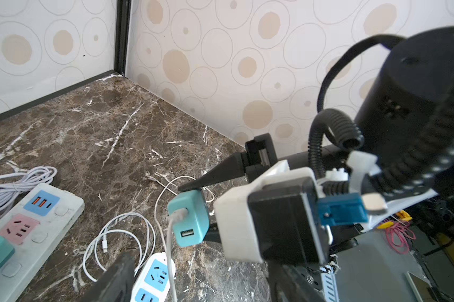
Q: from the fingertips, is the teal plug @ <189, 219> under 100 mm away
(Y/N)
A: Y
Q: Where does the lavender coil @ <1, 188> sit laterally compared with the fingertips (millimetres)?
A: left: 327
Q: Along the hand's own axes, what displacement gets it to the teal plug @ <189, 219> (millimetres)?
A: left: 11, down: 28 and forward: 57
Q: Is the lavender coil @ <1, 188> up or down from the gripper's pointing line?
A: down
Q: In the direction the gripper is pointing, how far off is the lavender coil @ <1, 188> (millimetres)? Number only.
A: 179
